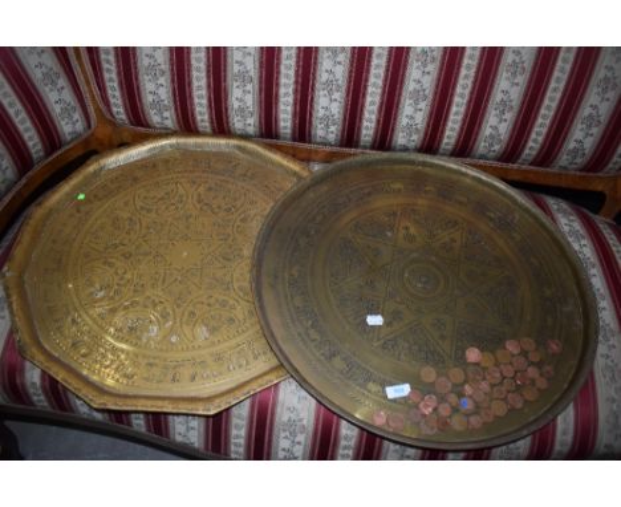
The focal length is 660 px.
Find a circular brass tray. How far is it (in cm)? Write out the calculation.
Position in the image: (423, 300)
Endpoints: (262, 228), (585, 374)
Apparent size = sqrt((585 - 262)^2 + (374 - 228)^2) = 354 px
True size: about 57.0 cm
Depth = focal length * true size / apparent size = 660 * 57.0 / 354 = 106.3 cm
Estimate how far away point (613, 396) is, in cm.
109.2
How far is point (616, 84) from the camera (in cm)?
118.7
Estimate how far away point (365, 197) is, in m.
1.160
